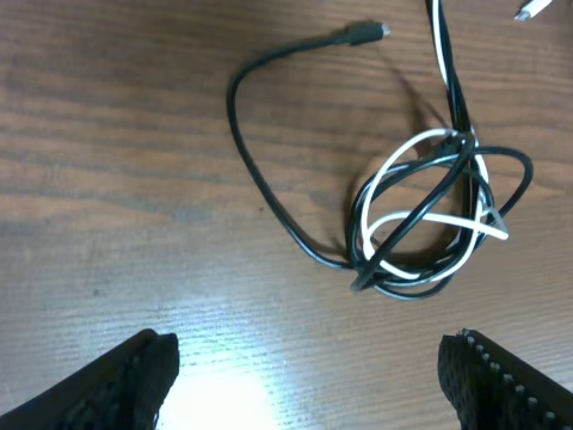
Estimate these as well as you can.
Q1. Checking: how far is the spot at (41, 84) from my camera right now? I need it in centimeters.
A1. Around 19.4 cm.

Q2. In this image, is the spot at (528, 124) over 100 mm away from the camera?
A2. Yes.

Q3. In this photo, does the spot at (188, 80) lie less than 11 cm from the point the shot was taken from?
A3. No.

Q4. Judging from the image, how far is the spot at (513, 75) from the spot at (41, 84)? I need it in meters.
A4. Around 0.295 m.

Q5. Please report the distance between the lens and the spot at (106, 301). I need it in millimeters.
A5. Around 206 mm.

